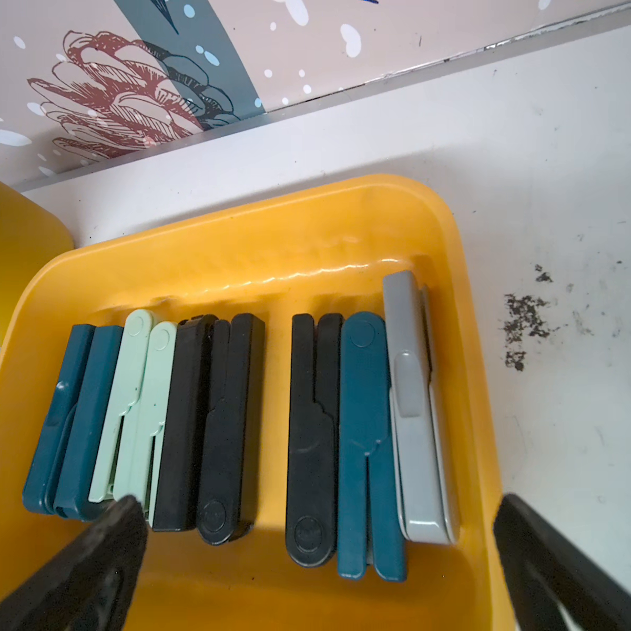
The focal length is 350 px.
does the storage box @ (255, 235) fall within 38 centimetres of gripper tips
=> yep
